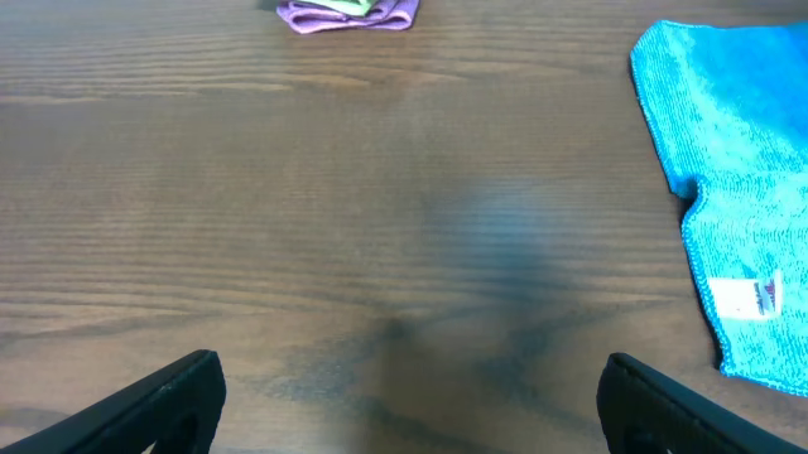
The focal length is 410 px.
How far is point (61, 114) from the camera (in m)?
0.319
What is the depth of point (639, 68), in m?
0.299
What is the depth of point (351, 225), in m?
0.252
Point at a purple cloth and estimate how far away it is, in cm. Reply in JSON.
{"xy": [318, 23], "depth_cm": 34.2}
